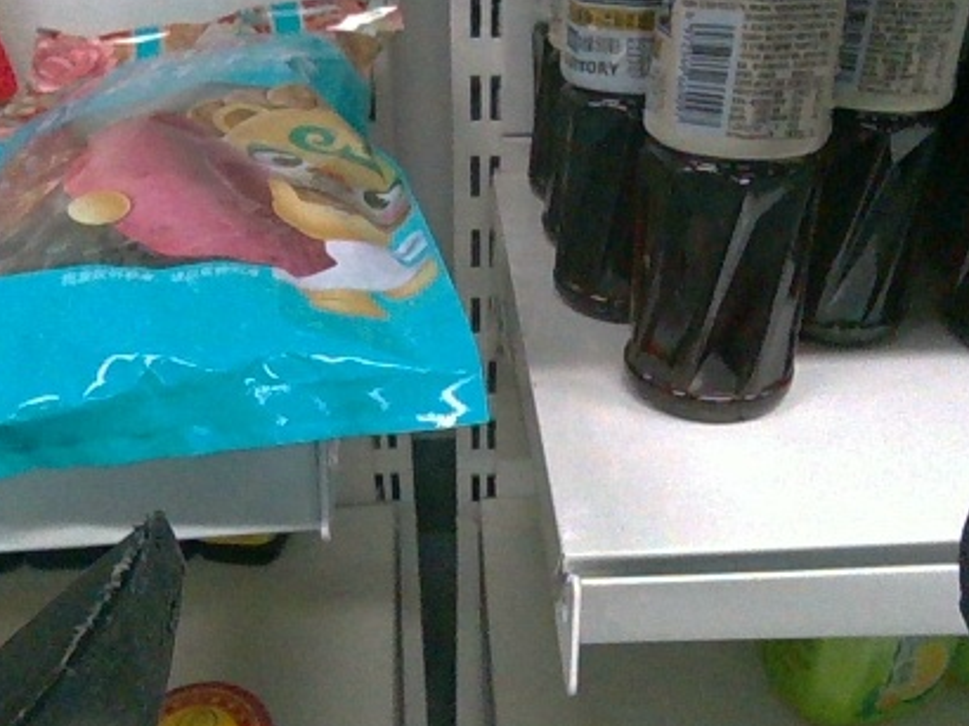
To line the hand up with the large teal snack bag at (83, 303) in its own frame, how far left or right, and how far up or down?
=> left by 10.9cm and down by 4.1cm
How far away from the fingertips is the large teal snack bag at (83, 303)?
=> 18.1cm
